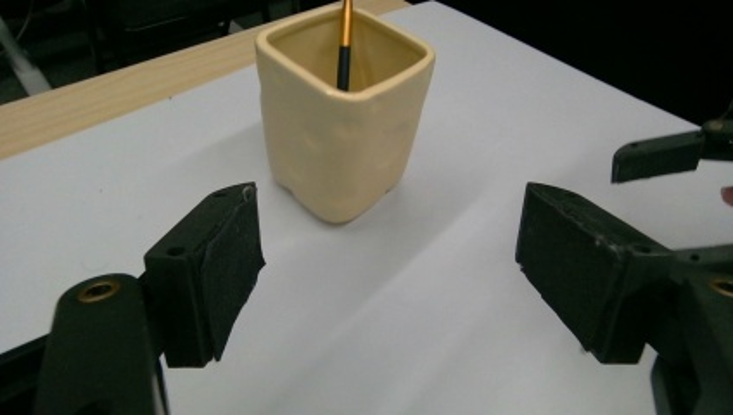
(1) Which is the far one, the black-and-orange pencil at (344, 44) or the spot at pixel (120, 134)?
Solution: the spot at pixel (120, 134)
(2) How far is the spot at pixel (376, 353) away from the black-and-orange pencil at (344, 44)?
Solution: 7.4 in
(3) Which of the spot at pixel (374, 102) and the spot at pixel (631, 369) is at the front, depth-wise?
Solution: the spot at pixel (374, 102)
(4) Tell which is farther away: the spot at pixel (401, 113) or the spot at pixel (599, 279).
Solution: the spot at pixel (401, 113)
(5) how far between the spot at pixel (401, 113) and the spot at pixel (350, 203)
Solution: 2.6 in
